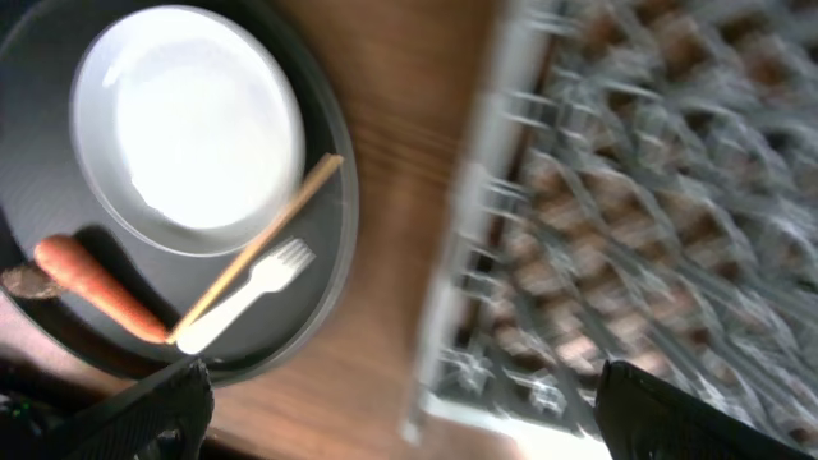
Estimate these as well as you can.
I'm trying to figure out which is closer to the gripper's fingertips, the fork near x=276, y=268 or the round tray near x=49, y=203. Which is it?
fork

the move from the thin wooden stick near x=327, y=165 to the round tray near x=49, y=203 in camera left/right, up/down, forward/back? (in centimetres)
26.1 to the left, 2.7 down and 4.4 forward

